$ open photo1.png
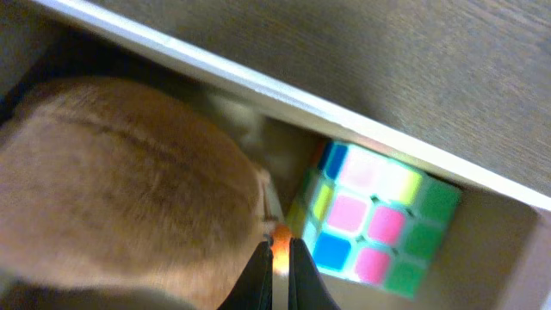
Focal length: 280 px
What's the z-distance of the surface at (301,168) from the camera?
Roughly 0.176 meters.

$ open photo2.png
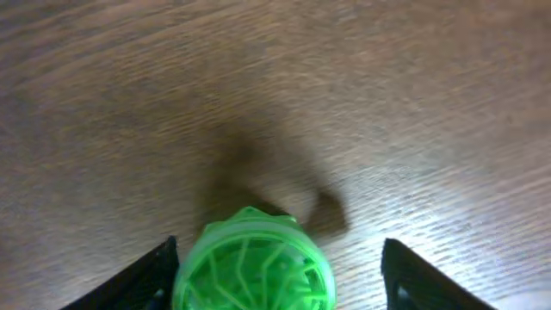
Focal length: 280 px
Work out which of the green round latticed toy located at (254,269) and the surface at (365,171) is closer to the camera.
The green round latticed toy located at (254,269).

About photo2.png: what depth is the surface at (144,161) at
Roughly 0.103 meters.

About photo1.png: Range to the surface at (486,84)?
Roughly 0.184 meters.

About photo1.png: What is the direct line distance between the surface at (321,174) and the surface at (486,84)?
Roughly 0.131 meters.

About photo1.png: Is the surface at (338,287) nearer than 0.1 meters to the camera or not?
Nope.

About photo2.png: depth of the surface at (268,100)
Roughly 0.104 meters.

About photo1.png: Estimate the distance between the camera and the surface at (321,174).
Roughly 0.162 meters.

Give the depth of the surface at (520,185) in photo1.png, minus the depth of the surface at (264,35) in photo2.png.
0.093 meters.

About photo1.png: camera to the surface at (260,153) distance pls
Roughly 0.171 meters.

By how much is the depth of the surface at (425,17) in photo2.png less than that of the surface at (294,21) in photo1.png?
0.061 meters.

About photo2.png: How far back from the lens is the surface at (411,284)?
Roughly 0.074 meters.

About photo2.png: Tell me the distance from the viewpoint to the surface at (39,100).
Roughly 0.098 meters.

